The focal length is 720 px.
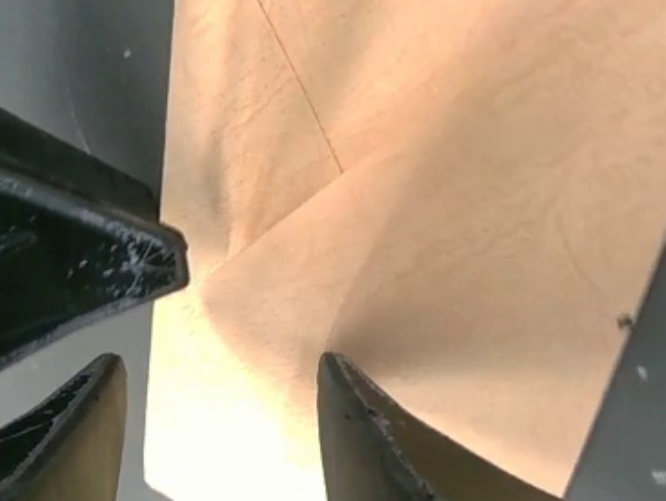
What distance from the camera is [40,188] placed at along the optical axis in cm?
13.3

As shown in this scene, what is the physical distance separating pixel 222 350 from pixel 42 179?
71 millimetres

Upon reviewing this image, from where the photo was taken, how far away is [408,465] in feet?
0.295

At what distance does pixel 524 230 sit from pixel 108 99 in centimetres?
10.9

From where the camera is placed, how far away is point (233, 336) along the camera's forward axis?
0.182 metres

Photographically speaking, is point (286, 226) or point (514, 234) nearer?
point (514, 234)

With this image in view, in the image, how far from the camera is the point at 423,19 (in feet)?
0.450

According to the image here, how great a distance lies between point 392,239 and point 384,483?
0.233 feet

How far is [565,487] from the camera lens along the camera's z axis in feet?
0.486

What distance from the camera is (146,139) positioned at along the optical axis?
17.9 cm

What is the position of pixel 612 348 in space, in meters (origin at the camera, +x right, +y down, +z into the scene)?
(0.050, 0.018, 0.136)

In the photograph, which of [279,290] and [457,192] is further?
[279,290]

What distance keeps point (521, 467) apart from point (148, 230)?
92mm

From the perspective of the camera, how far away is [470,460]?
0.309 ft

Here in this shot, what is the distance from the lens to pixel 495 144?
13.7cm

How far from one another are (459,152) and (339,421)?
56 mm

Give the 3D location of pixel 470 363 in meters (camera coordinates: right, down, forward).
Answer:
(0.028, 0.023, 0.151)

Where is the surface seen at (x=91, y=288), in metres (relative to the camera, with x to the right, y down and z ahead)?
(-0.051, 0.008, 0.147)

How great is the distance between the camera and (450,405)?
0.156 m

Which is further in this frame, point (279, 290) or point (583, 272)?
point (279, 290)

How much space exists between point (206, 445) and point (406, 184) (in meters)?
0.099
